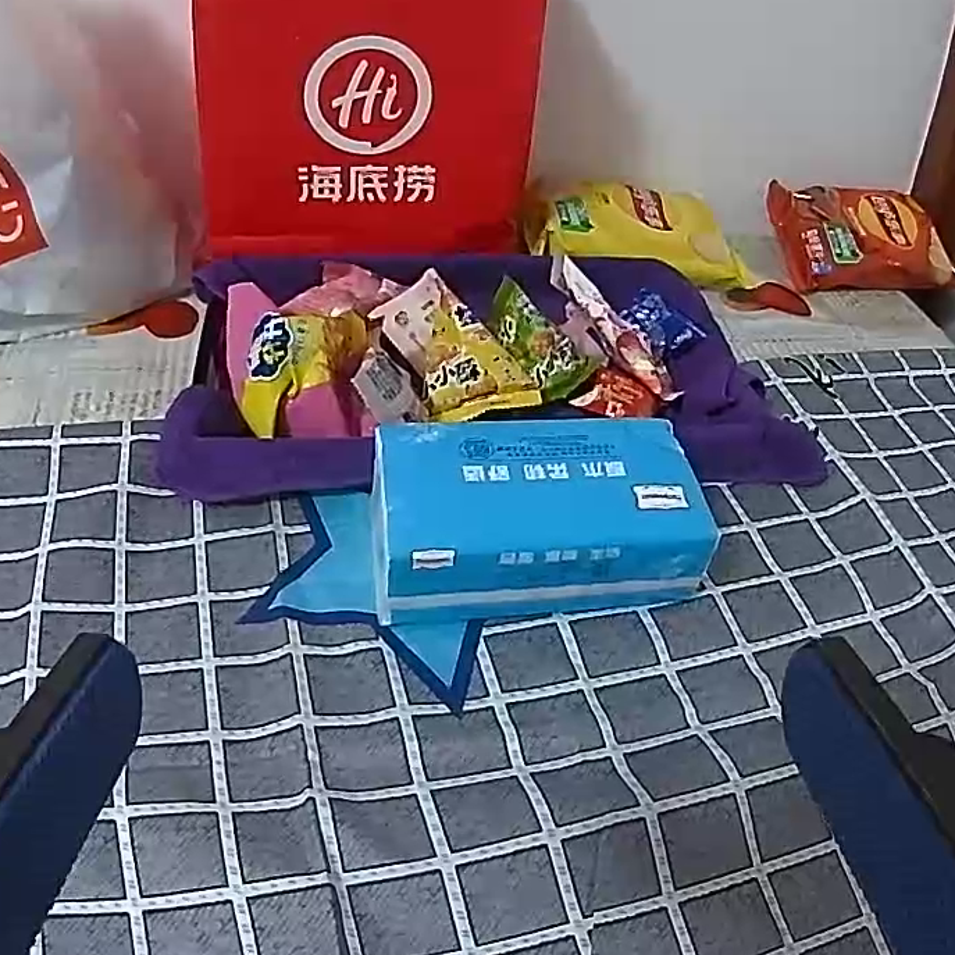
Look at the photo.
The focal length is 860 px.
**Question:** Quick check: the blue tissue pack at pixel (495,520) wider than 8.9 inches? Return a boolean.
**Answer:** false

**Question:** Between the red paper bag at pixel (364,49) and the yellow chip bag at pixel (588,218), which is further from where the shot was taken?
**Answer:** yellow chip bag

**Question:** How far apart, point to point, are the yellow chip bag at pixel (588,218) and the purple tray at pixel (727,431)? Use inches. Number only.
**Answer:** 9.8

